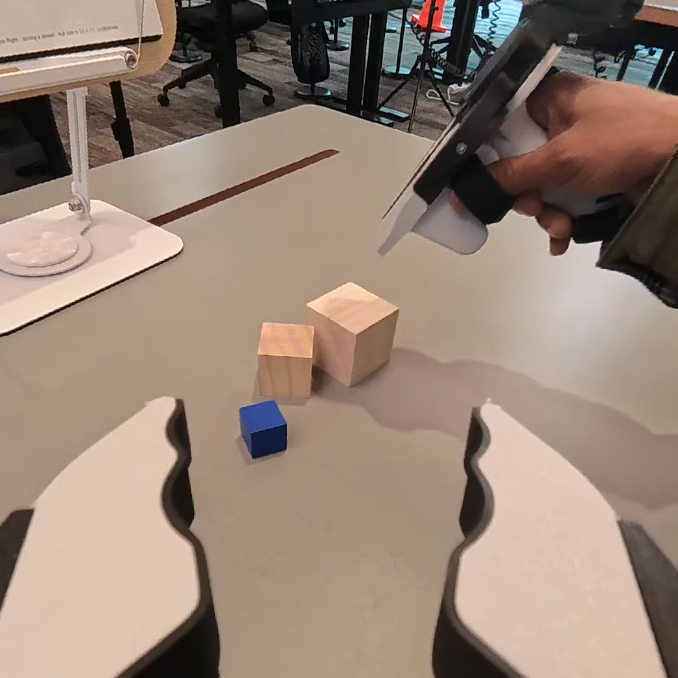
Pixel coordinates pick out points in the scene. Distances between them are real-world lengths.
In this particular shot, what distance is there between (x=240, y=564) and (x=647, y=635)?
249 millimetres

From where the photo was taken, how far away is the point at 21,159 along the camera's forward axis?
112.5 centimetres

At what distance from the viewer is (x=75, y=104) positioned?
507 millimetres

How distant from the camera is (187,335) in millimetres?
443

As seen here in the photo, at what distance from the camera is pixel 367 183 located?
742 millimetres

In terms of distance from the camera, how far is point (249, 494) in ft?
1.03

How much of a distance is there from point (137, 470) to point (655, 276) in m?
0.33

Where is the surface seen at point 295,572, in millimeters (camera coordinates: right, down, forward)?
(-25, 133, 274)

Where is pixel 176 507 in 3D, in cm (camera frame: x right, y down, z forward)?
(-2.9, 3.0, 8.8)

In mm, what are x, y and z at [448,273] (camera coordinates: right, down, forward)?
(112, -59, 564)

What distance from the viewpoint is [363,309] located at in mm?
405

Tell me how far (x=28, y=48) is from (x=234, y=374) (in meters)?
0.27

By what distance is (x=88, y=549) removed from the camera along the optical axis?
0.246 feet

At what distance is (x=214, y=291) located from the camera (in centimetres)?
50.1

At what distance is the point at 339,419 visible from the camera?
37.6 centimetres

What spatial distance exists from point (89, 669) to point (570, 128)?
0.33 meters
